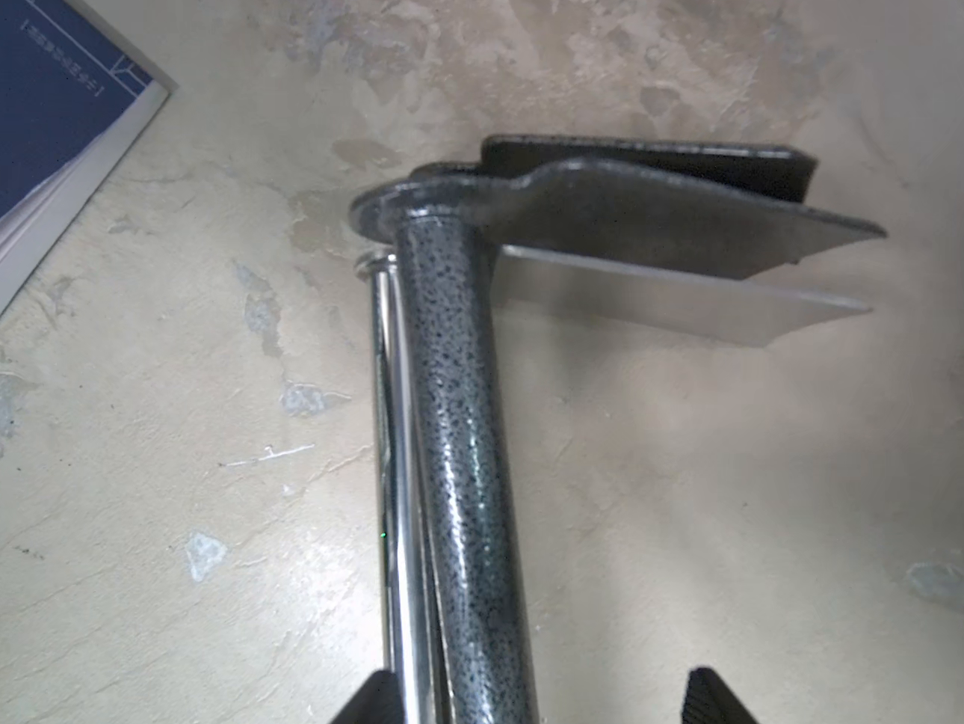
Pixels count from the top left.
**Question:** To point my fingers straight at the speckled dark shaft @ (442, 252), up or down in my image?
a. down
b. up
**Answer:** b

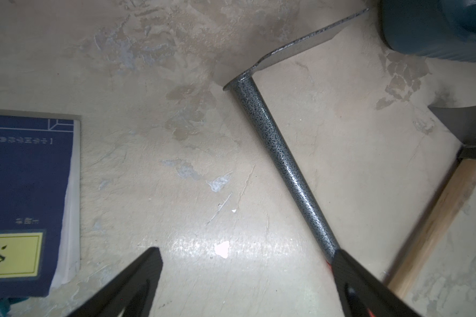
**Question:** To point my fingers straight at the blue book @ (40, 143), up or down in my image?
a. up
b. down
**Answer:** a

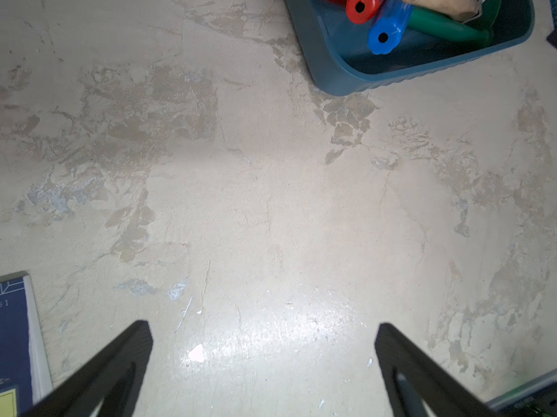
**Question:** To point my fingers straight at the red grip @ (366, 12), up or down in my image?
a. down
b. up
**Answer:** b

